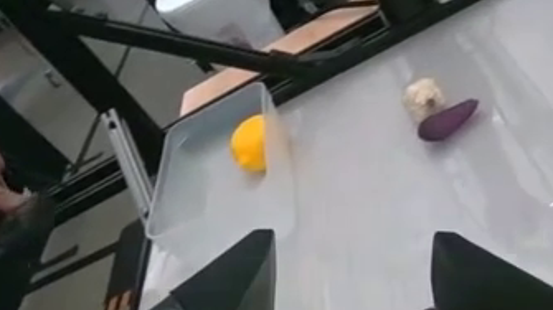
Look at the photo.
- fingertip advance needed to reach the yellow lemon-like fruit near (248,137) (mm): 413
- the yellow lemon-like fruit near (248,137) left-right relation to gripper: left
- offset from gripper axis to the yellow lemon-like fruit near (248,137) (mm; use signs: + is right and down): [-69, 113]
